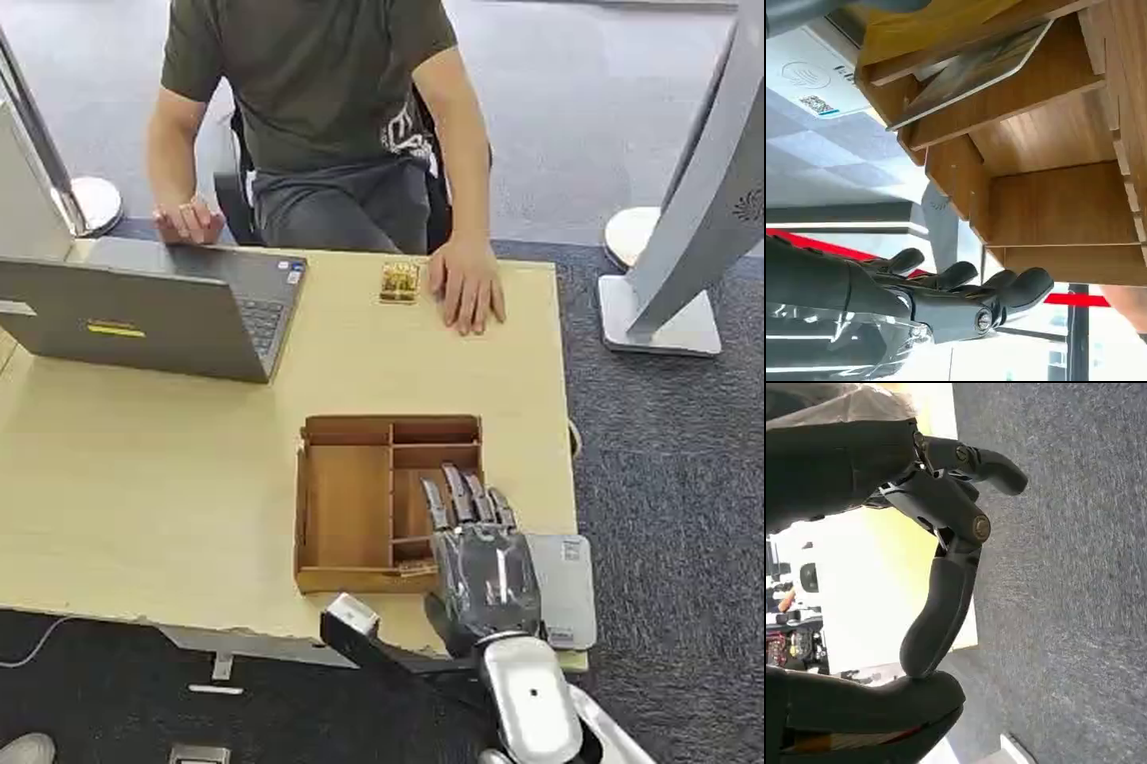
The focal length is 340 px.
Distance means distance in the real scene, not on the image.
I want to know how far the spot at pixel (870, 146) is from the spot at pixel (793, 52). 87.0 inches
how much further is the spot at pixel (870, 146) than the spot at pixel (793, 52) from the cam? 84.4 inches
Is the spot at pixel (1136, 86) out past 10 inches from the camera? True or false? false
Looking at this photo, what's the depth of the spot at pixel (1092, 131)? 7.7 inches
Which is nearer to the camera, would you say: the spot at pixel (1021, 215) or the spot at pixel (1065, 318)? the spot at pixel (1021, 215)
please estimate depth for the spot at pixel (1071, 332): 123.5 inches
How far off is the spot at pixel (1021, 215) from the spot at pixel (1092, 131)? 2.7 inches
